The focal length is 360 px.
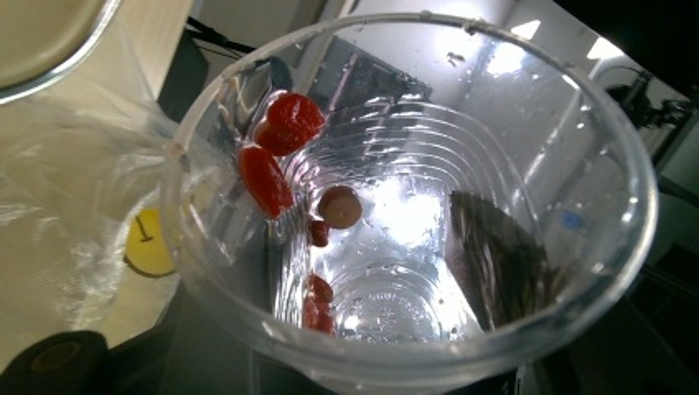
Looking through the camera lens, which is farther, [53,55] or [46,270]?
[46,270]

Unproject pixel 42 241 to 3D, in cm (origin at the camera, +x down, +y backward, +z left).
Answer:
(1.5, -12.1, 10.5)

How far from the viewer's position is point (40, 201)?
12.6cm

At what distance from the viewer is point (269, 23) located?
4.959 ft

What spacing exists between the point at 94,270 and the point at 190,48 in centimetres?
111.6

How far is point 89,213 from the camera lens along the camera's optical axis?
13.5 centimetres

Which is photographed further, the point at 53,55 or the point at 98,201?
the point at 98,201

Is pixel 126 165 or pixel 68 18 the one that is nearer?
pixel 68 18

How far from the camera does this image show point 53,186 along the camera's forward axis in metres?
0.133

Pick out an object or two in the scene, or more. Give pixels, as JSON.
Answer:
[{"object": "clear plastic cup", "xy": [412, 198]}]

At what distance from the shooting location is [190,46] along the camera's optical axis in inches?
41.91

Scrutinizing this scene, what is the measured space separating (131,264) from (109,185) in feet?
0.530

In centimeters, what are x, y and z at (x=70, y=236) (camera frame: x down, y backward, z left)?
(1.4, -12.8, 10.0)

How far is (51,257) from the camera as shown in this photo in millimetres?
123

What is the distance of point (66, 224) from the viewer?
0.421ft

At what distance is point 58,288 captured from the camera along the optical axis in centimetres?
12.4

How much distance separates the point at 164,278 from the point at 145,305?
2.3 centimetres
